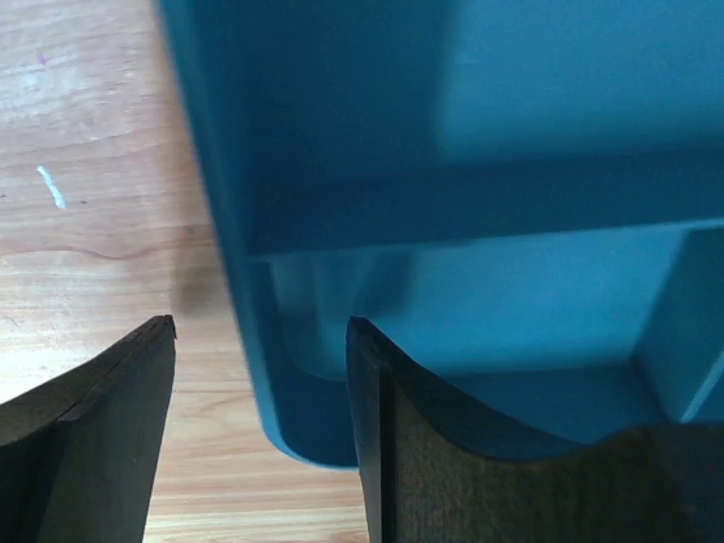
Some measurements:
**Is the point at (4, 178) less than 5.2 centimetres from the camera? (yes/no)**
no

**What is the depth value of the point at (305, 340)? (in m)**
0.160 metres

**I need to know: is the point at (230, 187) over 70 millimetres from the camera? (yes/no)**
yes

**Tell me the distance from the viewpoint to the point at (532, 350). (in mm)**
173 millimetres

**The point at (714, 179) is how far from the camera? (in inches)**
4.7 inches

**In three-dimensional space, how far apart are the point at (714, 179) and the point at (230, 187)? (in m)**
0.095 metres

